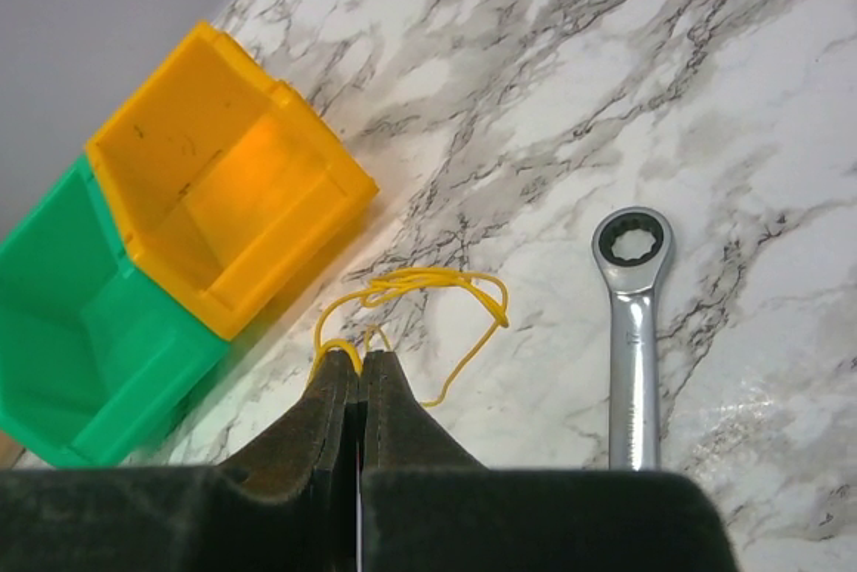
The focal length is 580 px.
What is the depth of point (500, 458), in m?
0.25
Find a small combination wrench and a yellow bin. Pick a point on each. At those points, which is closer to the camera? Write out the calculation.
Small combination wrench: pixel (631, 280), depth ≈ 24.0 cm
Yellow bin: pixel (228, 184), depth ≈ 42.0 cm
Depths: 24.0 < 42.0
Closer to the camera: small combination wrench
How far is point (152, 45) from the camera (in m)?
0.54
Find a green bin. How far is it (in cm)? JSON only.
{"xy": [93, 353], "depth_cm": 42.3}
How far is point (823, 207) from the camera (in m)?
0.22
